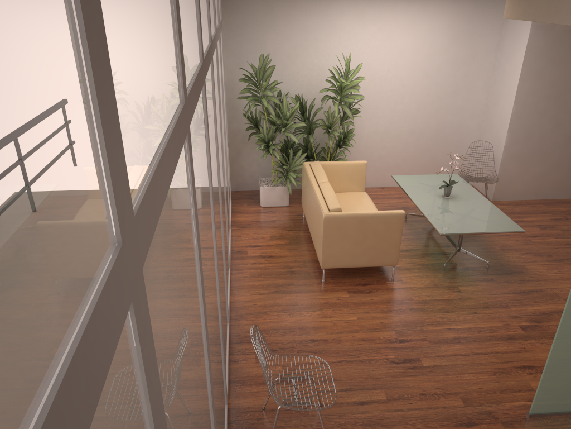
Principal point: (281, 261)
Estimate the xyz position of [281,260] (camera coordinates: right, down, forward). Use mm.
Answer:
(-1, -28, 5852)

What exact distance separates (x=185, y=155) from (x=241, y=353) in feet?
9.66

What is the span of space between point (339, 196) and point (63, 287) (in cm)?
615

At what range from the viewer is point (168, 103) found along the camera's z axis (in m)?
1.29

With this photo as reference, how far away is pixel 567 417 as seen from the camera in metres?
3.71

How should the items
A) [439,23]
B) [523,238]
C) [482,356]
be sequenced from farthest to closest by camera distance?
[439,23] > [523,238] > [482,356]

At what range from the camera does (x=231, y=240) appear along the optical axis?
630 cm

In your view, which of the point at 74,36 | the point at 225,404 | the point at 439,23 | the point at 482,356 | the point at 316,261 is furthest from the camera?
the point at 439,23

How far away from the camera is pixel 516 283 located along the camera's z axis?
17.7ft

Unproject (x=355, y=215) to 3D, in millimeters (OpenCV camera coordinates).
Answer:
(758, -484, 5069)

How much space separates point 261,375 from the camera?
4.11 metres

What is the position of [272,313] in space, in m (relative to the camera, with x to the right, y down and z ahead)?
(-0.10, 0.50, 4.90)

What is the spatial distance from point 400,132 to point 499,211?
2451 millimetres

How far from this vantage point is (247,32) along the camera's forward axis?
22.1 ft

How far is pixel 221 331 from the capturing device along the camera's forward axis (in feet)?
10.9

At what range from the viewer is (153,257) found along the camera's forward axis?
100 centimetres

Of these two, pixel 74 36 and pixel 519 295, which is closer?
pixel 74 36

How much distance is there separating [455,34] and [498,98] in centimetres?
111

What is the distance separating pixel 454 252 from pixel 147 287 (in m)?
5.33

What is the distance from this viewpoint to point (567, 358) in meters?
3.46

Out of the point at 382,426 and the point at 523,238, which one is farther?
the point at 523,238

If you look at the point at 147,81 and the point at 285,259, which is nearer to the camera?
the point at 147,81

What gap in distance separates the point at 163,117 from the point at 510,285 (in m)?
5.05
